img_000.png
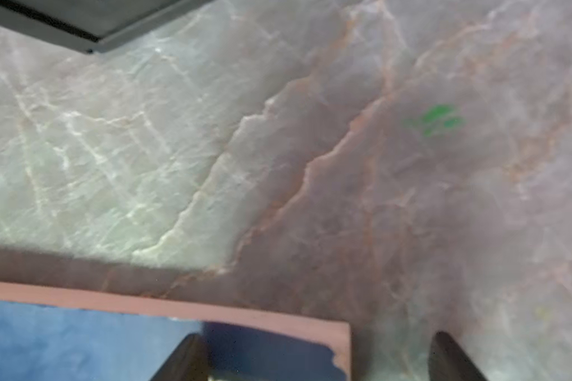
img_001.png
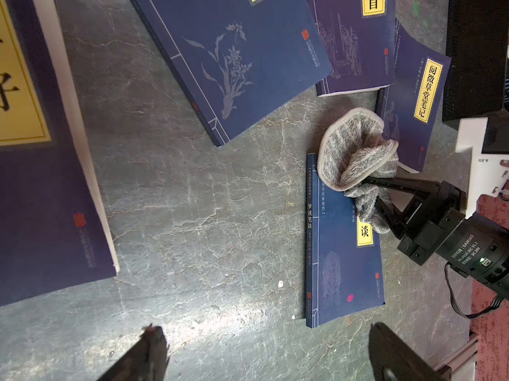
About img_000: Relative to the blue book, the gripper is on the right.
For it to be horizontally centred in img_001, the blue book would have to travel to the left.
